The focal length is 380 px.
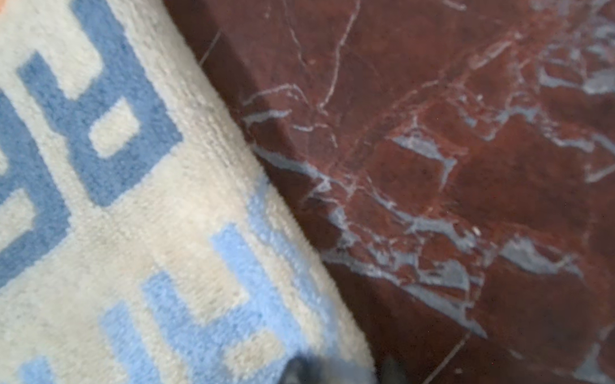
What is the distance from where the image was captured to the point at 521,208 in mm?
88

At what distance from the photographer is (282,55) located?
0.319 ft

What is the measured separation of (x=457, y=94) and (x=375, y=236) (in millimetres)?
39

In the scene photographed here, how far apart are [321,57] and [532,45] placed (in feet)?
0.166

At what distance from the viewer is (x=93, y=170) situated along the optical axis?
0.103 meters

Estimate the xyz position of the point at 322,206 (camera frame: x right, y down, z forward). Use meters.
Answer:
(0.004, 0.003, 0.099)

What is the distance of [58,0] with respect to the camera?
0.099 metres

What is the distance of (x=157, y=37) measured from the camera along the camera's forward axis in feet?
0.314

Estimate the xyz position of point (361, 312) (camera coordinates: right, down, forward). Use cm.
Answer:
(1.4, 2.9, 10.0)

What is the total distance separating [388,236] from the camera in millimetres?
96

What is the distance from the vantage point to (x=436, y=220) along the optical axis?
0.305ft

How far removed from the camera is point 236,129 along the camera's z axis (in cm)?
9.8

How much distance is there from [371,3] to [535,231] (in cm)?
6.5

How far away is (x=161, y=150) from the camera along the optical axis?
0.319ft

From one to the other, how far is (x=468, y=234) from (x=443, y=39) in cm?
4.5

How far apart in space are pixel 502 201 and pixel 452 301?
0.026 metres

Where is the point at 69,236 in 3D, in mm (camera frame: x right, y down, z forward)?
(-61, 10, 106)

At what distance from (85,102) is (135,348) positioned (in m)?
0.060
